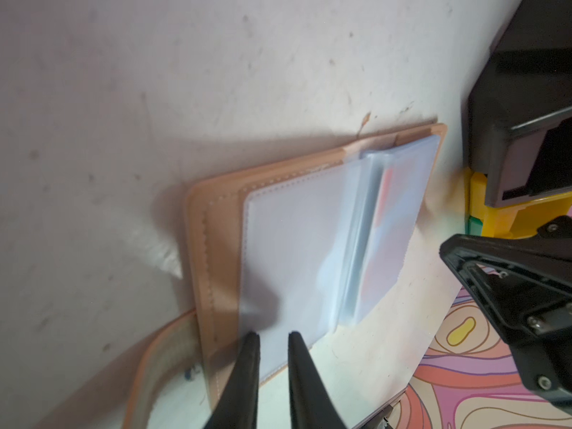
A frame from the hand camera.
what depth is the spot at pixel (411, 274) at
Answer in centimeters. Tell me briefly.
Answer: Depth: 25.0 cm.
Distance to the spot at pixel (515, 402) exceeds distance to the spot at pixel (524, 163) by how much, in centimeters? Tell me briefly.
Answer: The gap is 43.3 cm.
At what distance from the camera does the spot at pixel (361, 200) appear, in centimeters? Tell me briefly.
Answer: It's about 10.4 cm away.
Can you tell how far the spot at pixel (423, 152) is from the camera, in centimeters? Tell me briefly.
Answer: Roughly 12.2 cm.
